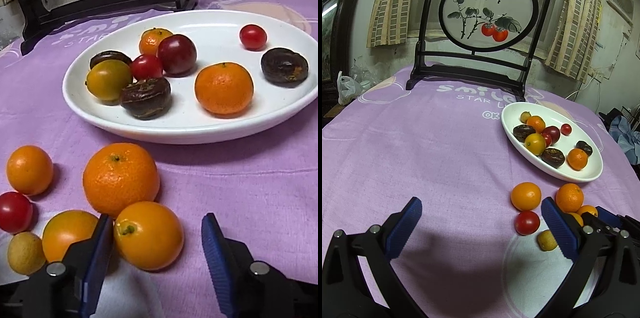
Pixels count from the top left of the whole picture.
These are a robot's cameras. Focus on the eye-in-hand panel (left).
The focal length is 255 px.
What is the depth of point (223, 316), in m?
0.10
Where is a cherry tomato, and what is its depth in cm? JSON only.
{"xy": [13, 212], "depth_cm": 14.7}
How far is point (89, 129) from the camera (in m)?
0.22
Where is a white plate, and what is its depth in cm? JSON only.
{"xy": [307, 101], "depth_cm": 14.0}
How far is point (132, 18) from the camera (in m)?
0.41
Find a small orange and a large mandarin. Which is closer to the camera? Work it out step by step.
Small orange: pixel (148, 236), depth ~ 11.0 cm
Large mandarin: pixel (122, 178), depth ~ 13.3 cm
Comparison: 11.0 < 13.3
Answer: small orange
